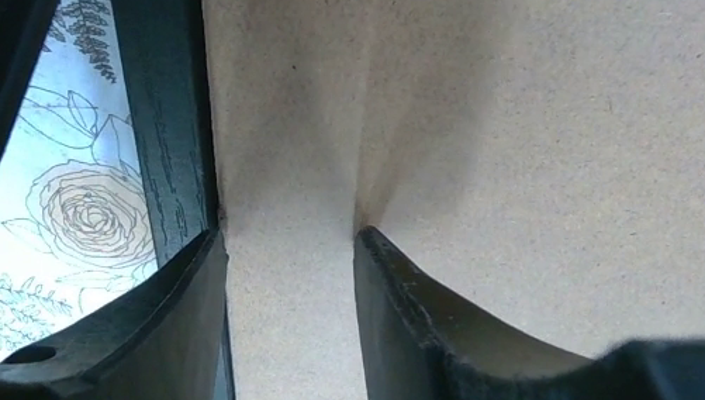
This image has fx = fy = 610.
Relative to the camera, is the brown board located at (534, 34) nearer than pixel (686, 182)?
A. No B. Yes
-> B. Yes
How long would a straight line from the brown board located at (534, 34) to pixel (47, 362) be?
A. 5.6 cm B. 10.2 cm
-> B. 10.2 cm
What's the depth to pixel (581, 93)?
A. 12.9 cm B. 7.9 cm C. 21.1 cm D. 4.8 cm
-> A. 12.9 cm
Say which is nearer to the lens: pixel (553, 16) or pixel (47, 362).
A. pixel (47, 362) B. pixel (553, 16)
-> A. pixel (47, 362)
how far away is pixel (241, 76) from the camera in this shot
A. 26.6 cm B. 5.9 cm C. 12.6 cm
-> C. 12.6 cm
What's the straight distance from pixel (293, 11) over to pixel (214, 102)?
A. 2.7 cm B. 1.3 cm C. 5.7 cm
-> A. 2.7 cm
